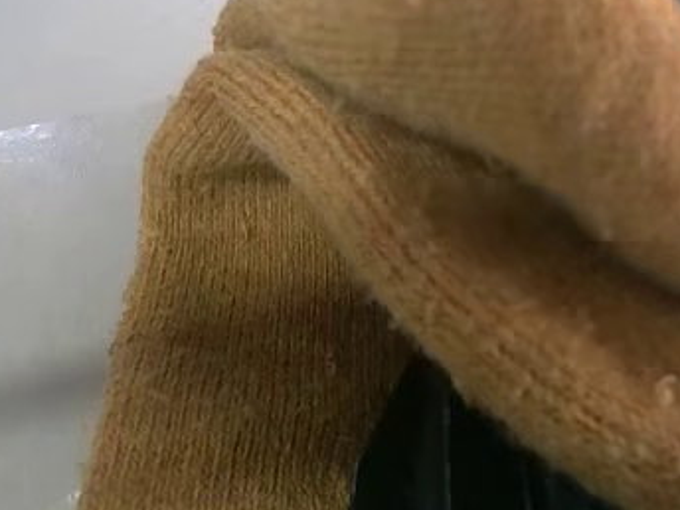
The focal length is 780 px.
- I'm trying to tell which is farther from the camera, the spot at [16, 76] or the spot at [631, 372]. Tell me briefly.
- Probably the spot at [16, 76].
- If you measured from the camera, how much farther would the spot at [127, 301] be than the spot at [625, 246]? Answer in a sentence.
- It's 37 millimetres deeper.
- Please tell me the depth of the cloth seen at [471, 307] as seen from the camera. Answer in a sentence.
- The camera is 58 millimetres from the cloth seen at [471, 307].
- How far does the camera sit from the spot at [299, 463]? Tell me briefly.
- About 81 millimetres.
- Estimate depth: the spot at [542, 165]. Answer in a sentence.
- The depth is 55 millimetres.
- Under 100 millimetres from the camera, the spot at [335, 206]?
- yes
- need distance the spot at [631, 372] to the cloth seen at [471, 307]
Tell me briefly.
- Roughly 12 millimetres.
